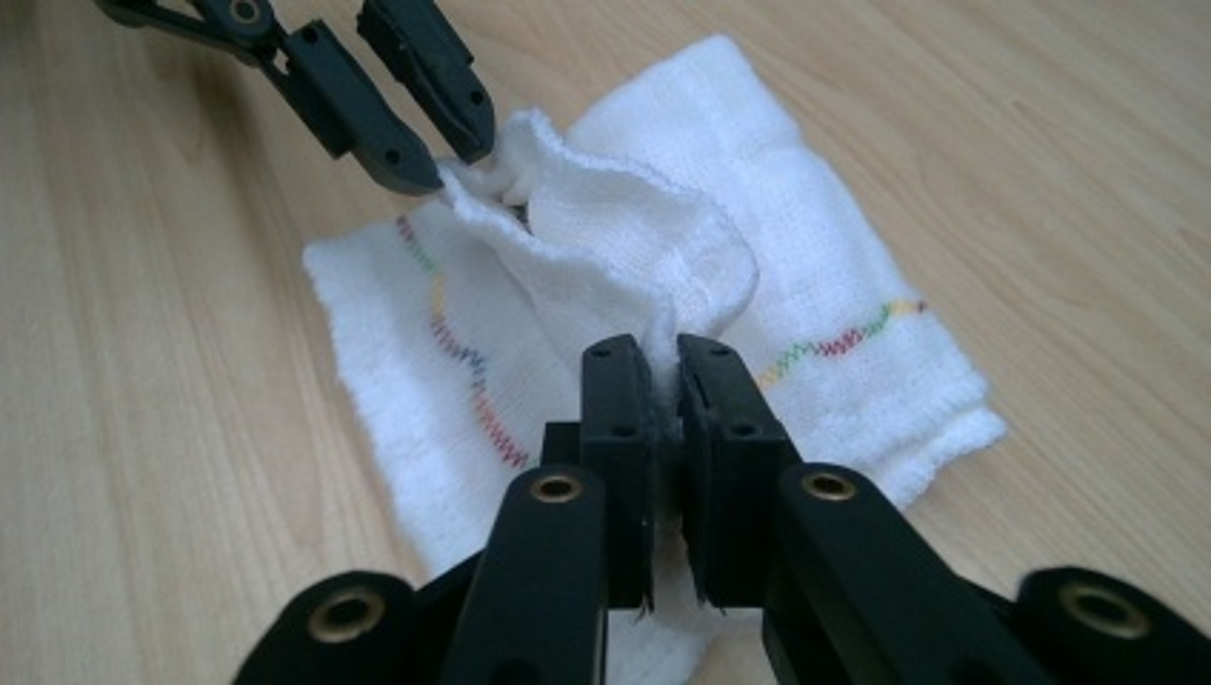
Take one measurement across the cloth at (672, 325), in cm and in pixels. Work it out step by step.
Actual size ≈ 13.6 cm
Edge pixels: (376, 447), (877, 241)
Size in pixels = √((877 − 376)² + (447 − 241)²) = 542 px
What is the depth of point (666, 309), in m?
0.103
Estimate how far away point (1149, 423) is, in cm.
17.8
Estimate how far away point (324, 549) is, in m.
0.146
